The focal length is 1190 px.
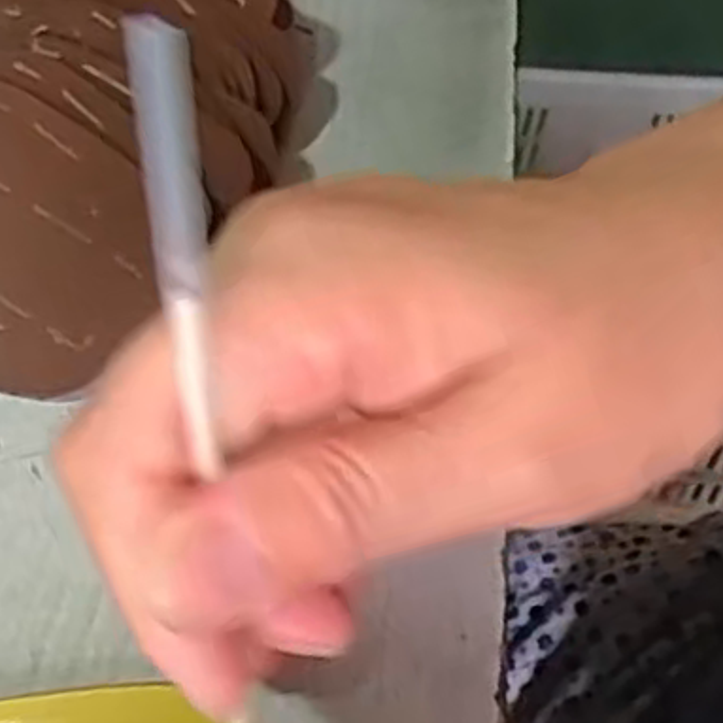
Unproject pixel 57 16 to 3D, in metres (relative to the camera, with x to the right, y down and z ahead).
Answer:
(-0.082, -0.094, 0.318)

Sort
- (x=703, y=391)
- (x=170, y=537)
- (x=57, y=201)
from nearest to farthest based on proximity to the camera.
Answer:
(x=170, y=537), (x=703, y=391), (x=57, y=201)

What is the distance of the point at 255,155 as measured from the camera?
31.1 cm

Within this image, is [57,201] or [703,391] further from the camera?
[57,201]

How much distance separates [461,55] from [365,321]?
0.225 meters

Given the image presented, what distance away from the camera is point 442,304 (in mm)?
172

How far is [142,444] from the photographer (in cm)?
16.3

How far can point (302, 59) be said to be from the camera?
35.8 centimetres

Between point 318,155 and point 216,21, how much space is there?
5.0 cm

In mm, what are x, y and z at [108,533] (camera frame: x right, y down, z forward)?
(-35, 24, 163)

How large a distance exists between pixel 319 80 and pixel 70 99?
0.087 meters

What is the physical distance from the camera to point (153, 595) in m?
0.163

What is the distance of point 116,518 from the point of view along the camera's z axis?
16.2 cm

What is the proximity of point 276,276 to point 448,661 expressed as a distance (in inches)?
3.68

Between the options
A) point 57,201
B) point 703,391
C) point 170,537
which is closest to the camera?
point 170,537

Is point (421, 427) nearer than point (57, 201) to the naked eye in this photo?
Yes

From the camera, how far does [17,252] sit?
27.5 centimetres

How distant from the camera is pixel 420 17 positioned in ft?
1.281

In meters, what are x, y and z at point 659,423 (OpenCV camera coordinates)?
(0.044, 0.009, 0.185)

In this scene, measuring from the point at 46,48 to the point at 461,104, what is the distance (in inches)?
4.68

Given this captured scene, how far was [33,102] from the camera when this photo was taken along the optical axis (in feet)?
0.962

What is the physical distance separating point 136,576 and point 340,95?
219 millimetres
